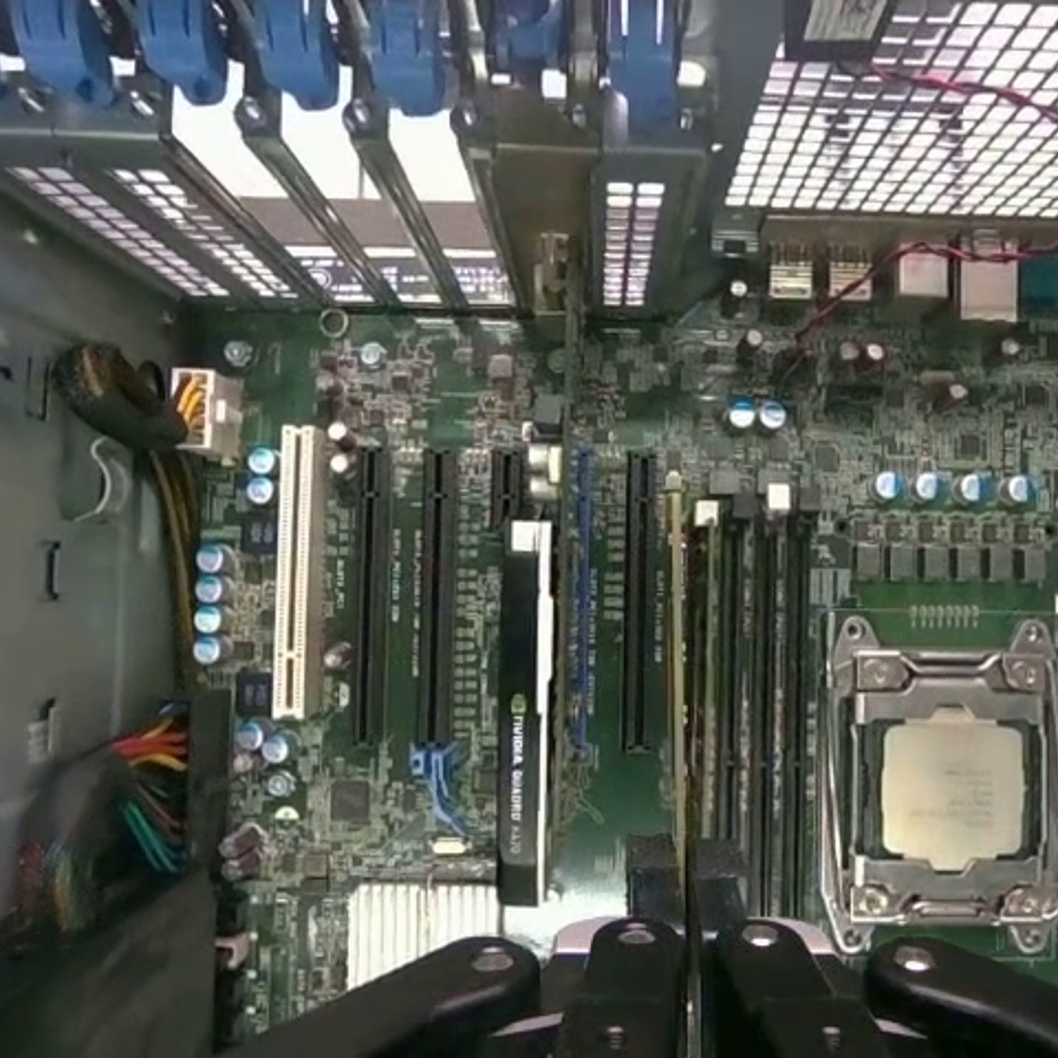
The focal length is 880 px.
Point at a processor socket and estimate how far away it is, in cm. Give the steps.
Position in the image: (948, 796)
Opposite edges: (945, 651), (945, 924)
Size in the image = 924 - 651 = 273 px
Real size ≈ 8.3 cm
Depth = focal length * real size / size in the image = 880 * 8.3 / 273 = 26.8 cm
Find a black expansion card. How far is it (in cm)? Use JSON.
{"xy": [523, 706], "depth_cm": 19.8}
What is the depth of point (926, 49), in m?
0.16
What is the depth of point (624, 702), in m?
0.27
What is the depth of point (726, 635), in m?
0.27
